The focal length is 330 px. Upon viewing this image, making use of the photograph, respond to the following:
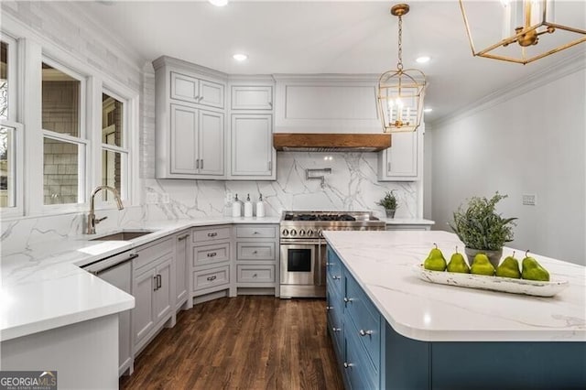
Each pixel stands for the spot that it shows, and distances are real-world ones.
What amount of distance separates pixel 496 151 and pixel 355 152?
2.00 meters

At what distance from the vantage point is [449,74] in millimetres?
3752

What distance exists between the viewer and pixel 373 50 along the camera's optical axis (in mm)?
3162

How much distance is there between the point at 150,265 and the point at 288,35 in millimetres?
2206

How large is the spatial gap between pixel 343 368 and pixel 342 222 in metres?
1.84

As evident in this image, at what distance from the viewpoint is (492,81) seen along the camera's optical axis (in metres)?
3.95

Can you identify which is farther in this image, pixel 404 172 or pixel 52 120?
pixel 404 172

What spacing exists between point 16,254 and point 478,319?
219 centimetres

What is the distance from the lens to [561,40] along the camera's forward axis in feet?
9.62

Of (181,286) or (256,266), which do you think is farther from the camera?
(256,266)

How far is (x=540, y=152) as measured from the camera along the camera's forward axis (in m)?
3.68

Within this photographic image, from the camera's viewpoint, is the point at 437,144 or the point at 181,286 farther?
the point at 437,144

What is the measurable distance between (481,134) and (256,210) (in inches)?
138

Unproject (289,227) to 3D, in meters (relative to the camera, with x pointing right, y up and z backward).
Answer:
(-0.04, -0.36, -3.62)

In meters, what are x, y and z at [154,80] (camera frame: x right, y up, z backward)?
(-1.51, 1.25, -3.54)

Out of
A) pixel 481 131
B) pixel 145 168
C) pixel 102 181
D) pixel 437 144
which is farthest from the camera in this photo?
pixel 437 144

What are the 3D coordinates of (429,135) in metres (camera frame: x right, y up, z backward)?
(2.71, 1.19, -6.46)

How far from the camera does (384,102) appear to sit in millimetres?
3770

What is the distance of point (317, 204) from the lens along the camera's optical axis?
425 centimetres

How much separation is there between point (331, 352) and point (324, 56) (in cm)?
271

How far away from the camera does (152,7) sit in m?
2.44

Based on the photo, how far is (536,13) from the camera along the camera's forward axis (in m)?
1.01

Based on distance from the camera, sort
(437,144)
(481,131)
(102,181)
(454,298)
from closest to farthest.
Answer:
(454,298)
(102,181)
(481,131)
(437,144)
